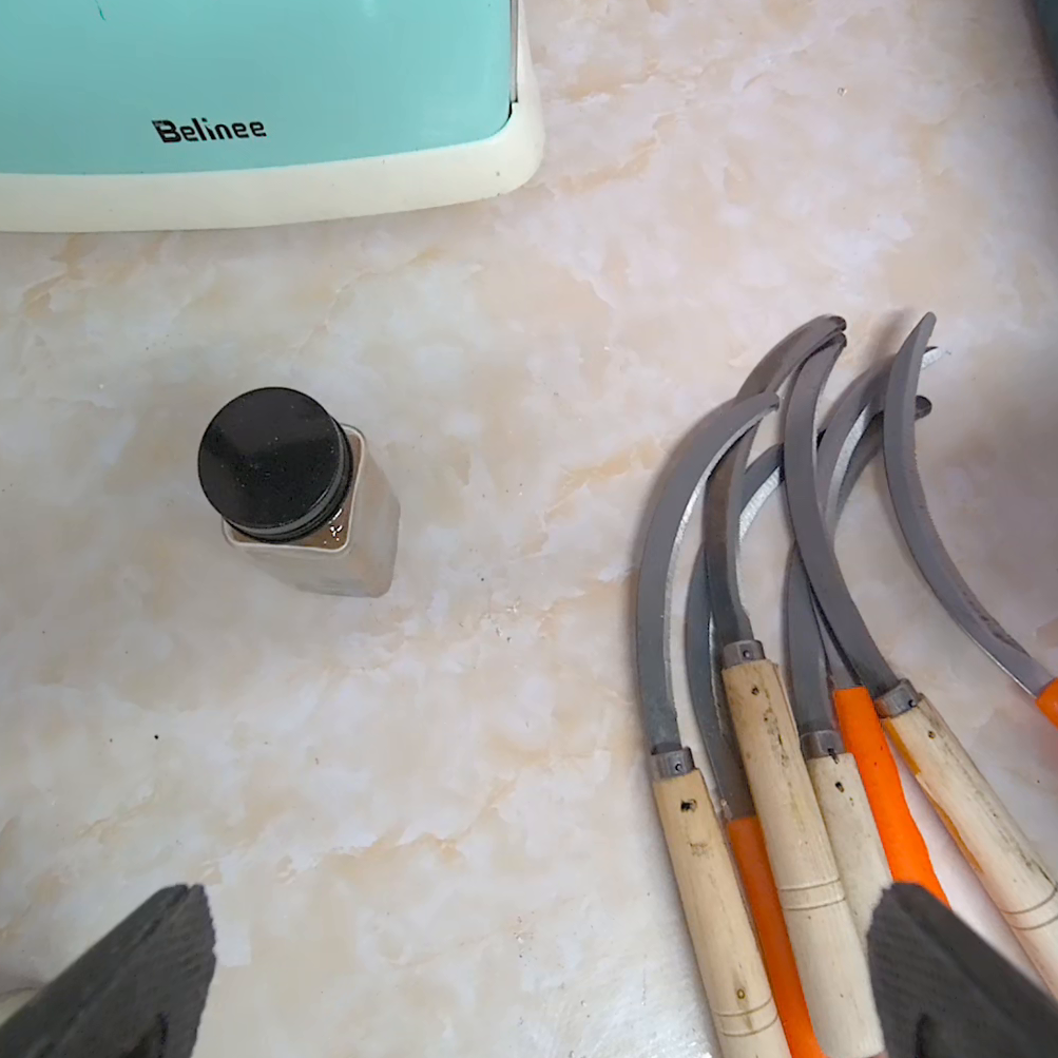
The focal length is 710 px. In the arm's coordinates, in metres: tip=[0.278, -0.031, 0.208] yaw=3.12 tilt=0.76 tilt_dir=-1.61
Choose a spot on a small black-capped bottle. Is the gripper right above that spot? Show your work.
Small black-capped bottle: pixel (295, 494)
Going straight down, the gripper lands at: (522, 812)
Error right in the picture ≈ -0.067 m
Error up in the picture ≈ 0.089 m
Picture right, in the arm's axes = (cos(yaw), sin(yaw)) = (cos(3.12), sin(3.12)) = (-1.000, 0.022)
Picture up, in the arm's axes = (-sin(yaw), cos(yaw)) = (-0.022, -1.000)
Move = error right × picture right + error up × picture up = -0.067 × (-1.000, 0.022) + 0.089 × (-0.022, -1.000) = (0.065, -0.090) m
Target = tip + move = (0.278, -0.031) + (0.065, -0.090) = (0.343, -0.121) m
Length of the move = √(0.065² + (-0.090)²) = 0.111 m
Lined up (within 0.02 m)? 0.111 ≥ 0.02, so no
